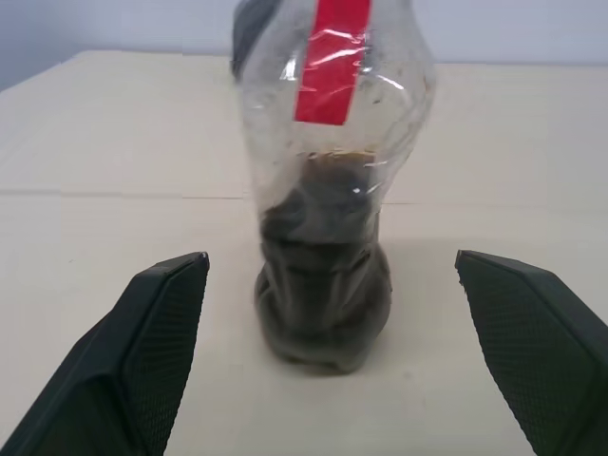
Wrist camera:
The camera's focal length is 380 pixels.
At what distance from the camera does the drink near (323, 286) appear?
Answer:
120 mm
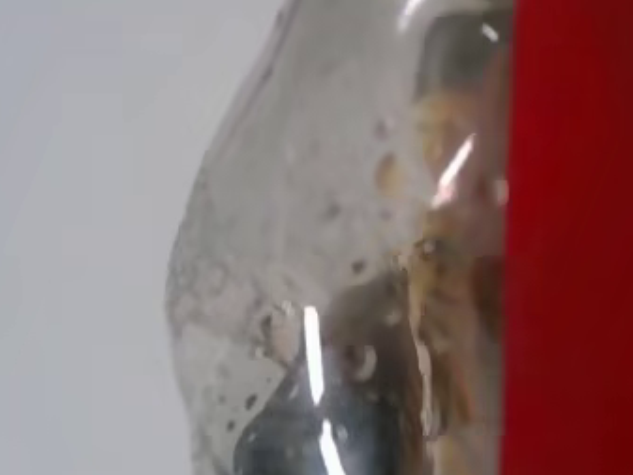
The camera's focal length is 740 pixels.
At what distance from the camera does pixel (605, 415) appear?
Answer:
86 mm
